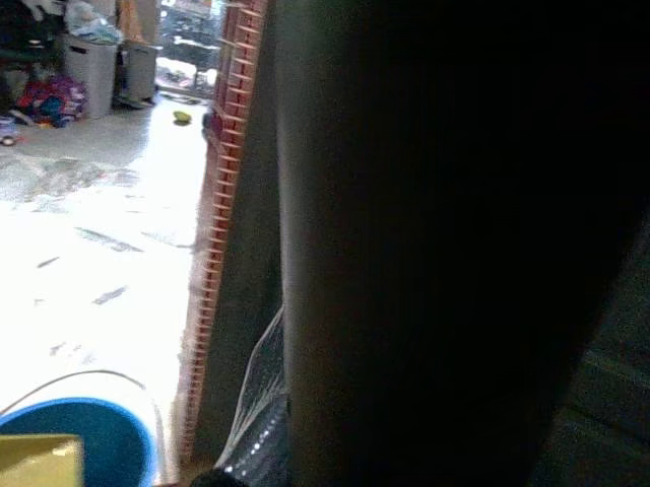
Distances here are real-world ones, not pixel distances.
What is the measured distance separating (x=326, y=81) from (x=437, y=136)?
1.6 cm

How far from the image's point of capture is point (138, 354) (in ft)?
3.615

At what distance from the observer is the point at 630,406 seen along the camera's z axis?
1.598 feet

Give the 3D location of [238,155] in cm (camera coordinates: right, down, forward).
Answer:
(-11.6, -10.9, 53.8)

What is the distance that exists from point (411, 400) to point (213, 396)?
0.785m

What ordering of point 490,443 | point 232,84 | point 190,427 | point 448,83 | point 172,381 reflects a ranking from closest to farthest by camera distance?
point 448,83 < point 490,443 < point 232,84 < point 190,427 < point 172,381

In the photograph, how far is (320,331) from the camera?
71mm

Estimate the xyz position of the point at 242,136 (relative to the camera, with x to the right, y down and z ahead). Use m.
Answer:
(-0.108, -0.131, 0.527)

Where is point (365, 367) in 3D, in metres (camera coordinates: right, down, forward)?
(0.006, 0.021, 0.069)

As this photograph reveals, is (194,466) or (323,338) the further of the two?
(194,466)

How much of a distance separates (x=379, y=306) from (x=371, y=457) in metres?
0.032

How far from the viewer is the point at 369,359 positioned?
0.223 feet

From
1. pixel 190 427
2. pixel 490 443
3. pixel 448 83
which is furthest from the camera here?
pixel 190 427

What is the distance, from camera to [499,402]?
6.9 cm

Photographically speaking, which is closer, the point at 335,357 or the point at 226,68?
the point at 335,357

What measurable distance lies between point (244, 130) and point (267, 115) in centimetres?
3.6

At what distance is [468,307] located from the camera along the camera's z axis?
0.197 ft

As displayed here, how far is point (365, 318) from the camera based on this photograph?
2.56 inches

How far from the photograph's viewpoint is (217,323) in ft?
2.232

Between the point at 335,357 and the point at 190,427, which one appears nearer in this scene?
the point at 335,357

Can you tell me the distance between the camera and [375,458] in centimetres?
7.5

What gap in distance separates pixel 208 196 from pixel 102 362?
2.296 ft

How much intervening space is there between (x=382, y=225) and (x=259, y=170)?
51.4cm
